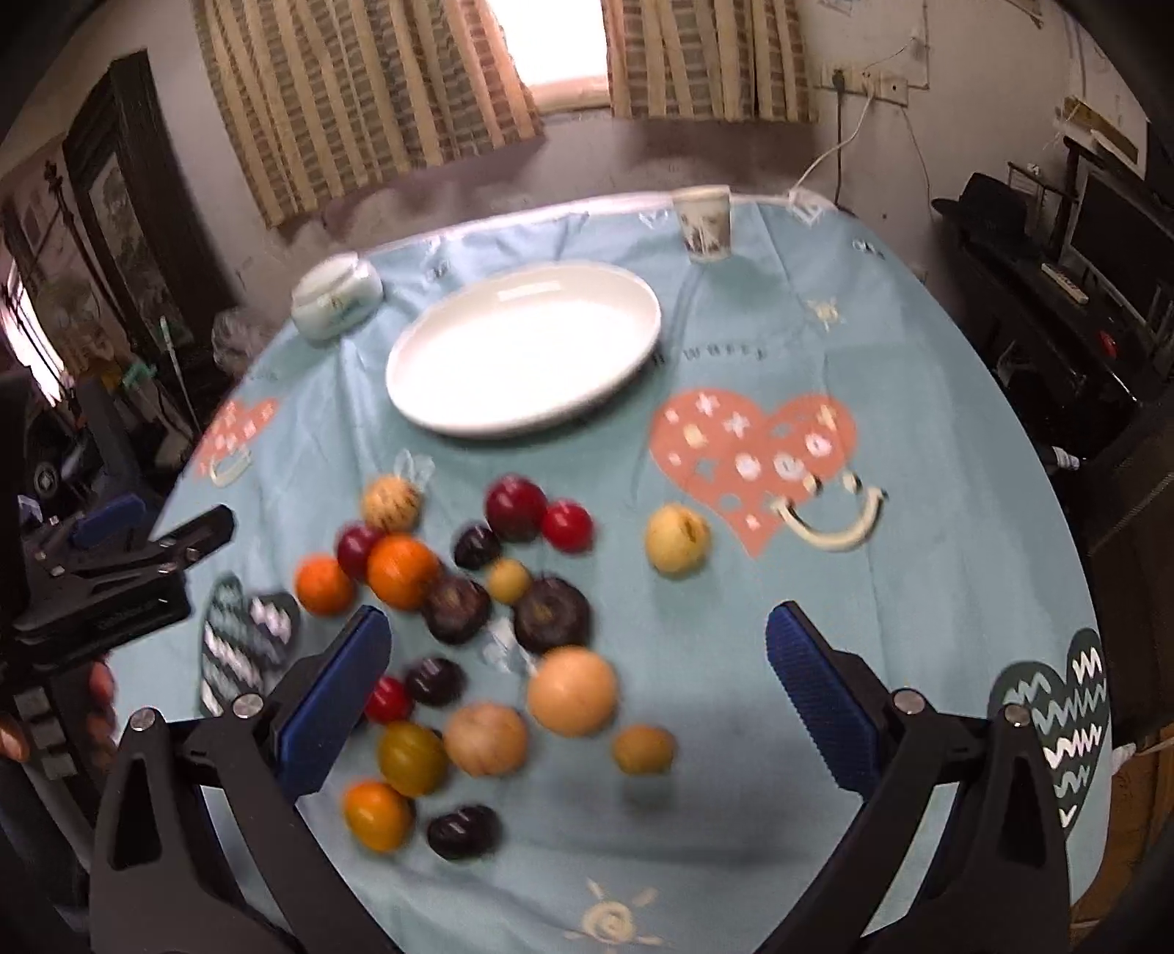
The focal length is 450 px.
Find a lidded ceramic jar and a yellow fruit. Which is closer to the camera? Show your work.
Lidded ceramic jar: pixel (336, 296), depth ≈ 48.3 cm
Yellow fruit: pixel (677, 542), depth ≈ 23.5 cm
Depths: 23.5 < 48.3
Closer: yellow fruit
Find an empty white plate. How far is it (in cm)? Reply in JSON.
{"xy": [525, 349], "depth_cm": 40.9}
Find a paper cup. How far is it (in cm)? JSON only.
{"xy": [703, 223], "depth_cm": 43.1}
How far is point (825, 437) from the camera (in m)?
0.290
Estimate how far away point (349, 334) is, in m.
0.522
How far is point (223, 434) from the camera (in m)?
0.444
